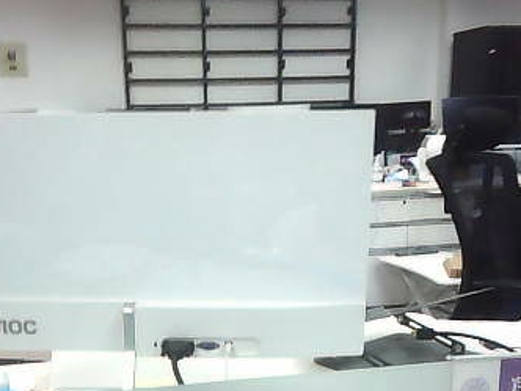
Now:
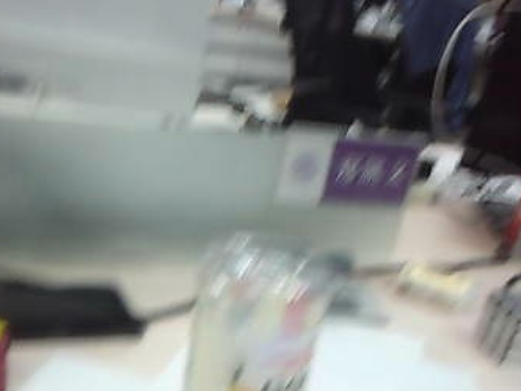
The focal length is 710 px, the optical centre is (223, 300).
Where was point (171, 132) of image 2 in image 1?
[343, 378]
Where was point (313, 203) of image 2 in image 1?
out of view
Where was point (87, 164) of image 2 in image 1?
out of view
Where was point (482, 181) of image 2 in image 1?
out of view
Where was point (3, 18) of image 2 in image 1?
[196, 294]
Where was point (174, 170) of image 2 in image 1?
out of view
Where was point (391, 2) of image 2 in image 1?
out of view
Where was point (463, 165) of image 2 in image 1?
out of view
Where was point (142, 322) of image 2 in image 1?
out of view
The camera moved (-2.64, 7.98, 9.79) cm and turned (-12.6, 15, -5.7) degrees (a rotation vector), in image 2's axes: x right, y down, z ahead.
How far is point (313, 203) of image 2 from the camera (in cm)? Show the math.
Same point in image 1: out of view, so can't triangulate
Depth ~ 81.8 cm
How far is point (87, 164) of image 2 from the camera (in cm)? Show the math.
Same point in image 1: out of view, so can't triangulate
Depth ~ 70.6 cm
